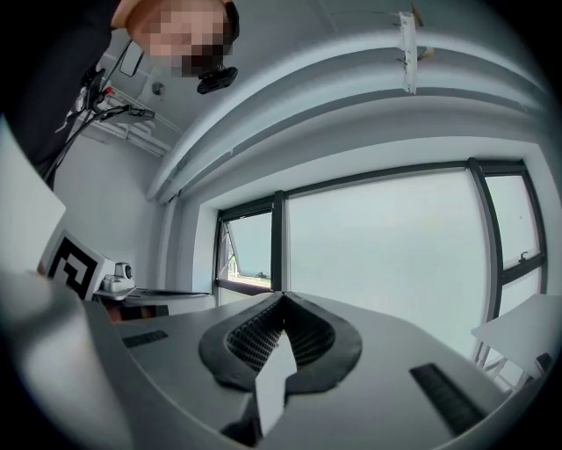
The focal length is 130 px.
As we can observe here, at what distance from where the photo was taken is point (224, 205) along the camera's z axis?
1429mm

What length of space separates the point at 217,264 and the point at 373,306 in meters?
1.549

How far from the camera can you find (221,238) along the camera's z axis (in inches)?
59.60

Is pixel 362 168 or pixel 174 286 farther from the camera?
pixel 174 286

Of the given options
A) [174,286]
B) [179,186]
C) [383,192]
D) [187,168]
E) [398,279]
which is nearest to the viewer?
[398,279]

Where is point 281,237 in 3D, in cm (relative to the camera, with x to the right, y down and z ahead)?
(-0.6, 10.2, 103.9)

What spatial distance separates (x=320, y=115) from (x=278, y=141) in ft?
1.121

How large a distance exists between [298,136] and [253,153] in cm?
38.4

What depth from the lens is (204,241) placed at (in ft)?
4.459

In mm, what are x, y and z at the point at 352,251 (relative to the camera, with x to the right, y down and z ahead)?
(481, 184, 837)

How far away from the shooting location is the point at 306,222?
1045 mm

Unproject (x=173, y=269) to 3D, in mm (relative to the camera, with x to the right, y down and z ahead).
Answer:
(-1547, 634, 1529)

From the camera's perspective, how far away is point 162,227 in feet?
5.020

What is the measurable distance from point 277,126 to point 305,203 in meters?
0.620

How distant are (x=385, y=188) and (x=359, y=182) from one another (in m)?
0.195

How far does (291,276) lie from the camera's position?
1024mm

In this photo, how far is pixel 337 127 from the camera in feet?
2.236

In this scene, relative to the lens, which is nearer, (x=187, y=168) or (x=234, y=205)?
(x=187, y=168)

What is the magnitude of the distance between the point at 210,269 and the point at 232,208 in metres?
0.747

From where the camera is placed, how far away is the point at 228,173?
117.4 centimetres

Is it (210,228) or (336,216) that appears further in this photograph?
(210,228)

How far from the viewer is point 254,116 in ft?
2.079

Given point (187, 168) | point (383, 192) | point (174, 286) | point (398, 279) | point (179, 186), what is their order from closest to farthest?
point (398, 279) < point (383, 192) < point (187, 168) < point (179, 186) < point (174, 286)
